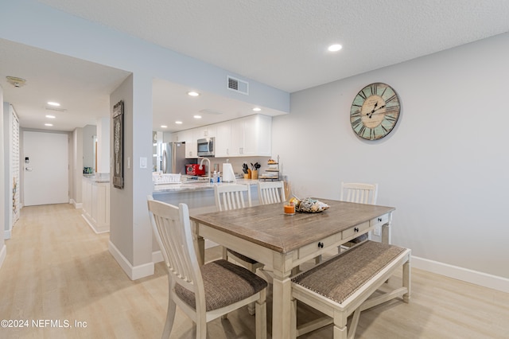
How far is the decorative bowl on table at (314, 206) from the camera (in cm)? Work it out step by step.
Opposite edges: (295, 205), (329, 205)
Actual span ≈ 29.4 cm
Span in the image = 329 - 295 = 34 px
Focal length ≈ 240 px
Depth = focal length * actual span / span in the image = 240 * 29.4 / 34 = 207.5 cm
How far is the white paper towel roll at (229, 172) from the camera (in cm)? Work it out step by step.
Opposite edges: (228, 162), (228, 182)
Actual span ≈ 30.3 cm
Span in the image = 182 - 162 = 20 px
Depth = focal length * actual span / span in the image = 240 * 30.3 / 20 = 363.6 cm
